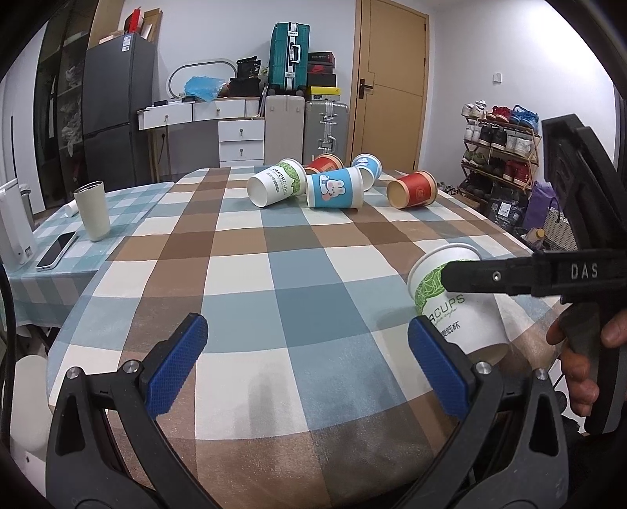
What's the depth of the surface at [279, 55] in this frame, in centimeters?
About 141.6 cm.
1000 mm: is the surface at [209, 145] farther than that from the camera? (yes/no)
Yes.
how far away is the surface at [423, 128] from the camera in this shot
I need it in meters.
About 2.439 m.
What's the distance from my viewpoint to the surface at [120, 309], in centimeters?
About 16.9 cm.
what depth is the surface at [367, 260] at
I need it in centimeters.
About 27.0 cm.
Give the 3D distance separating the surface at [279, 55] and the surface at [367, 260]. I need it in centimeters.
About 190.3 cm.
